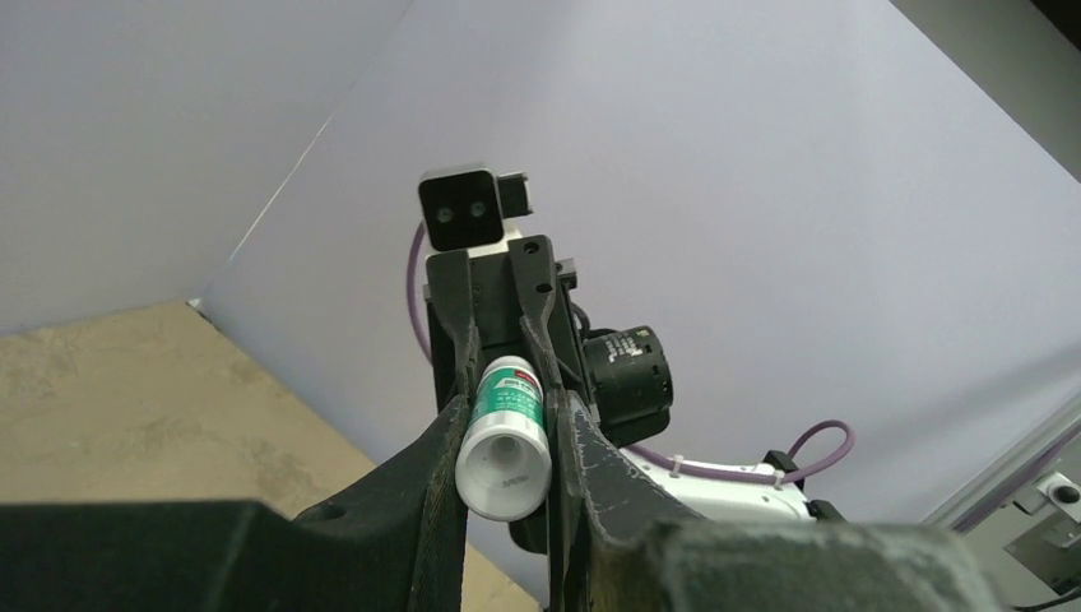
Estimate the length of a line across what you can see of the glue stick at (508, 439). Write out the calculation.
Physical span ~ 1.7 cm
Opposite edges: (468, 429), (548, 449)
Span in pixels = sqrt((548 - 468)**2 + (449 - 429)**2) = 82 px
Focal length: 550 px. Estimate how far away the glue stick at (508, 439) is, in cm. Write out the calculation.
Distance = focal length * physical span / span in pixels = 550 * 1.7 / 82 = 11.4 cm
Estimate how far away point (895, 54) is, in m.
0.68
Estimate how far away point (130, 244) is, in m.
0.63
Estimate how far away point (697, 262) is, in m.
0.76
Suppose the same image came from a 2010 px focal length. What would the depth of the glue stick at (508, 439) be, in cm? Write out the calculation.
Distance = focal length * physical span / span in pixels = 2010 * 1.7 / 82 = 41.7 cm
